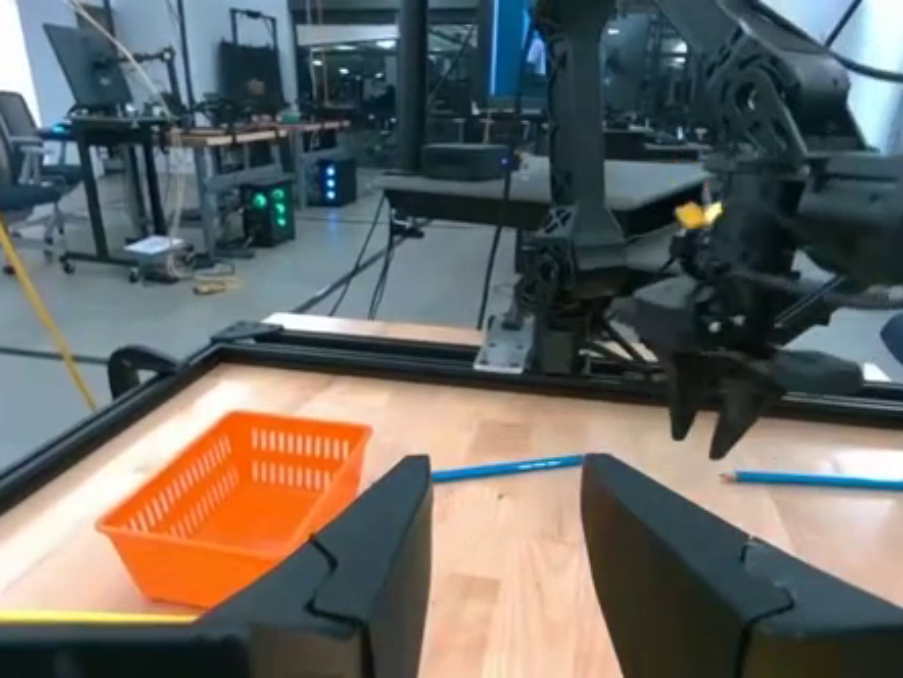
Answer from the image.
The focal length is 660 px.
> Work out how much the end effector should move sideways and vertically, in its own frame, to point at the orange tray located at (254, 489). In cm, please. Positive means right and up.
-15.8, -19.2
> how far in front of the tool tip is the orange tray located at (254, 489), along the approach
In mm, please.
332
